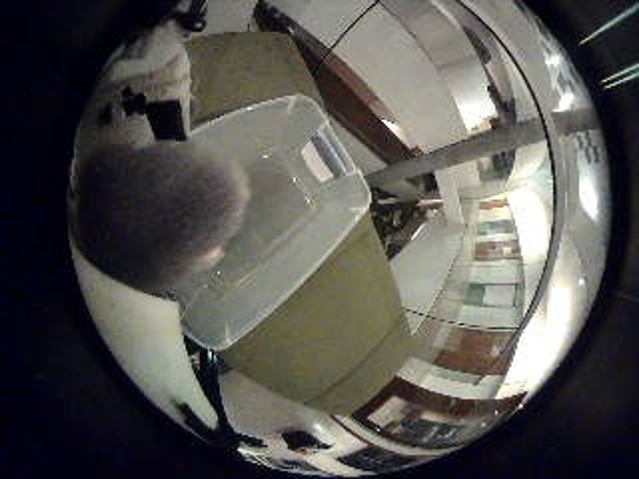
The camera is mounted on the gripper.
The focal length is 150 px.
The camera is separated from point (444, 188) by 163.7 inches.
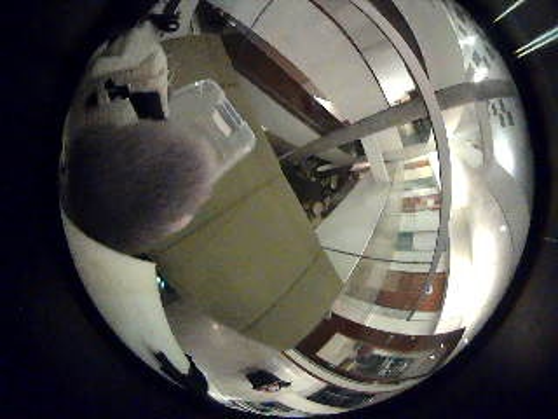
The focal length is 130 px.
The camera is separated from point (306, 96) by 171.2 inches.
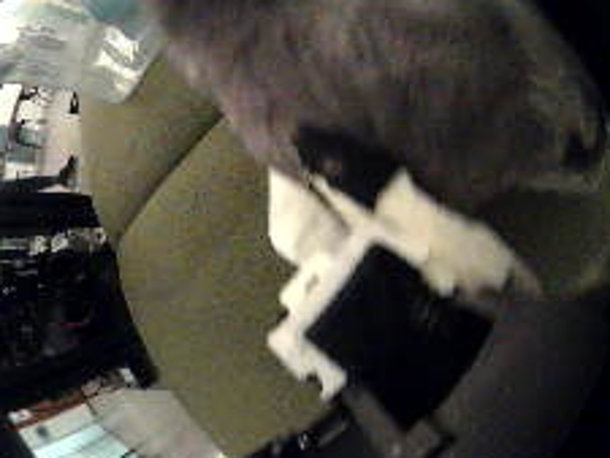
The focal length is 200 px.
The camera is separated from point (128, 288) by 6.0 inches.
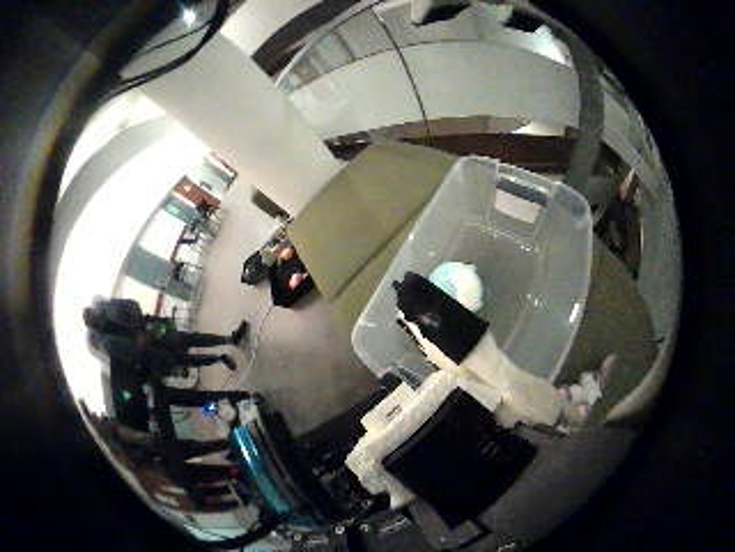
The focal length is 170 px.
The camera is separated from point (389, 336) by 14.1 inches.
